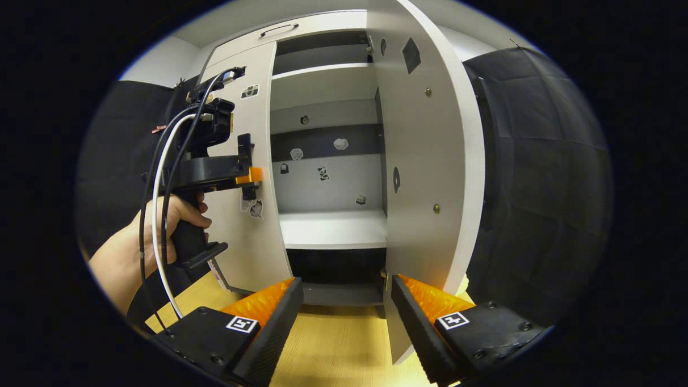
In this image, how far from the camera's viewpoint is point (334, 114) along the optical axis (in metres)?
0.57

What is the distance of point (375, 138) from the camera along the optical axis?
57.5cm

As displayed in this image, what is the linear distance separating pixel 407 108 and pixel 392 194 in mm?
163

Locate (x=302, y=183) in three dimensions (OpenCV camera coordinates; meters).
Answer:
(-0.145, -0.040, 0.619)

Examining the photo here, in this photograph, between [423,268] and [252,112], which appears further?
[252,112]

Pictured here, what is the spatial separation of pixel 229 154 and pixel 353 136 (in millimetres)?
397

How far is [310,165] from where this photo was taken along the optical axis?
60.6cm

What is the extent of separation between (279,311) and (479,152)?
0.16 m

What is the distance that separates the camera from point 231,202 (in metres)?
0.34

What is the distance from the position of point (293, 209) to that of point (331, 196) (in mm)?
154

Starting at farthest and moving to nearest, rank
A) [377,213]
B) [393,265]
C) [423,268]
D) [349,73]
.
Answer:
1. [377,213]
2. [349,73]
3. [393,265]
4. [423,268]

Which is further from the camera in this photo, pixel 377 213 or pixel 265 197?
pixel 377 213

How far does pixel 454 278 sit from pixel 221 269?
54.2 cm

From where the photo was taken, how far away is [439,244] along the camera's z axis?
0.11 m

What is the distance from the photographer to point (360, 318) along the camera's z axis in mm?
415

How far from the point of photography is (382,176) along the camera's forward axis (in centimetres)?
57.7

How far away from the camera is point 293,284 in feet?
0.43

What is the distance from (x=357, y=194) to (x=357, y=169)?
9.3 cm

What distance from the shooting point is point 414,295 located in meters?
0.10

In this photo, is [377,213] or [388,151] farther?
[377,213]

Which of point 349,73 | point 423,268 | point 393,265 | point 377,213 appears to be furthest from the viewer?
point 377,213

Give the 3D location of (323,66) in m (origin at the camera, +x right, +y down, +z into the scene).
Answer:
(-0.048, -0.346, 0.332)

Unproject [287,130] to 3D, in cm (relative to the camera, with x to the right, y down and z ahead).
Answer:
(-20.1, -25.7, 59.1)
